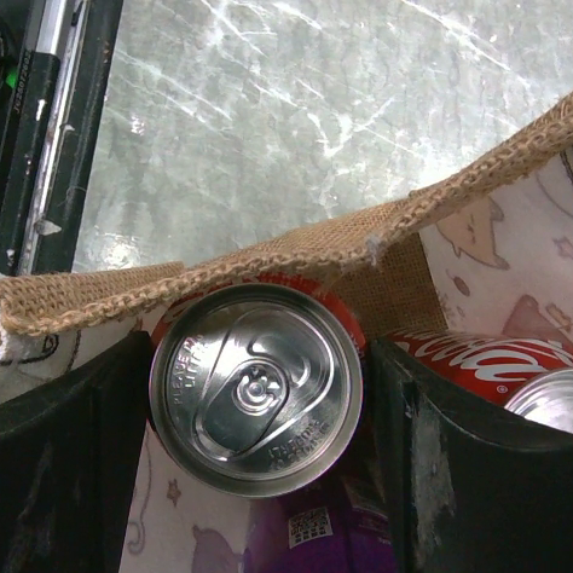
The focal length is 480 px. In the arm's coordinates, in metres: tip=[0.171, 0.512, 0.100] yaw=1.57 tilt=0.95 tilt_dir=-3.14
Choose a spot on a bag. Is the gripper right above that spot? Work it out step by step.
Bag: pixel (25, 326)
Where the gripper would land: (271, 340)
Error right in the image ≈ -0.041 m
Error up in the image ≈ 0.005 m
Image right, in the arm's axes = (cos(yaw), sin(yaw)) = (cos(1.57), sin(1.57)) = (0.001, 1.000)
Image up, in the arm's axes = (-sin(yaw), cos(yaw)) = (-1.000, 0.001)
Move = error right * image right + error up * image up = -0.041 * (0.001, 1.000) + 0.005 * (-1.000, 0.001) = (-0.005, -0.041) m
Target = tip + move = (0.171, 0.512) + (-0.005, -0.041) = (0.166, 0.471) m
Distance to move = sqrt((-0.005)^2 + (-0.041)^2) = 0.041 m
Lined up (within 0.02 m)? 0.041 >= 0.02, so no
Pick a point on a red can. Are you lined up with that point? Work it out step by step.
Red can: pixel (493, 368)
Where the gripper would land: (271, 340)
Error right in the image ≈ 0.060 m
Error up in the image ≈ -0.006 m
Image right, in the arm's axes = (cos(yaw), sin(yaw)) = (cos(1.57), sin(1.57)) = (0.001, 1.000)
Image up, in the arm's axes = (-sin(yaw), cos(yaw)) = (-1.000, 0.001)
Move = error right * image right + error up * image up = 0.060 * (0.001, 1.000) + (-0.006) * (-1.000, 0.001) = (0.006, 0.060) m
Target = tip + move = (0.171, 0.512) + (0.006, 0.060) = (0.177, 0.572) m
Distance to move = sqrt(0.006^2 + 0.060^2) = 0.060 m
Lined up (within 0.02 m)? 0.060 >= 0.02, so no
